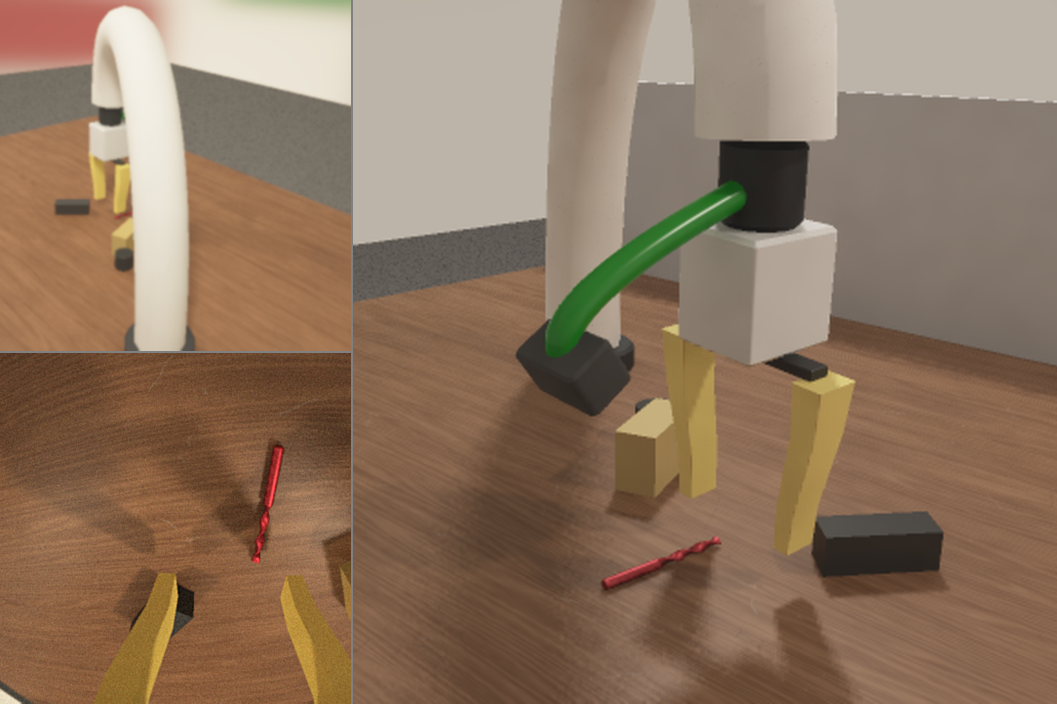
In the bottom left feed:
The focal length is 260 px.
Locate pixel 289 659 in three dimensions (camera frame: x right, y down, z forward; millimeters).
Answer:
(123, 148, 243)

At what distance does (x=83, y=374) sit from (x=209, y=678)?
320 millimetres

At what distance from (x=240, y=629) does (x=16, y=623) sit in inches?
9.70

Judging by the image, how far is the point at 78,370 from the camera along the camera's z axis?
10.8cm

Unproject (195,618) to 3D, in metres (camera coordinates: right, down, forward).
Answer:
(0.015, 0.074, 0.205)

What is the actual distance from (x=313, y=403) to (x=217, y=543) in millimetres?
99

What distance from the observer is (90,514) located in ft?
0.510

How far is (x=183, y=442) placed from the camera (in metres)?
0.125

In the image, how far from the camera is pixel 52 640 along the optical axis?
257 mm

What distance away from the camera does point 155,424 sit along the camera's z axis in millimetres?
122

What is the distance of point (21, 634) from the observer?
26.3cm

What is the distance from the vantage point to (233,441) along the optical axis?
4.81 inches

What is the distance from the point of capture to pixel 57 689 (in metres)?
0.376

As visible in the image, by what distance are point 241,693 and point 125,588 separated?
25.1cm

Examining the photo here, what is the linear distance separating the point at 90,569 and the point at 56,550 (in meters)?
0.029

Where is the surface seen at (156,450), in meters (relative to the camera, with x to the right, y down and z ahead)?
(-0.010, -0.040, 0.129)

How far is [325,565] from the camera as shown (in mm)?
162
